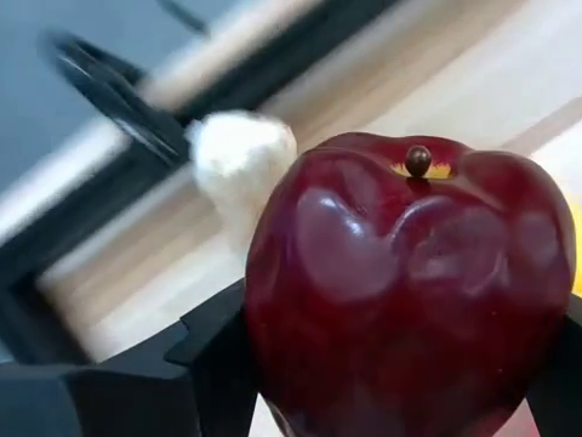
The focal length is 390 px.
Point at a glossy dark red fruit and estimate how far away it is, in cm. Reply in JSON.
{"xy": [410, 285], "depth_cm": 6.0}
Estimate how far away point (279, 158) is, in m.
0.176
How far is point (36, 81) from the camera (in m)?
0.203
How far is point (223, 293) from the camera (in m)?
0.089
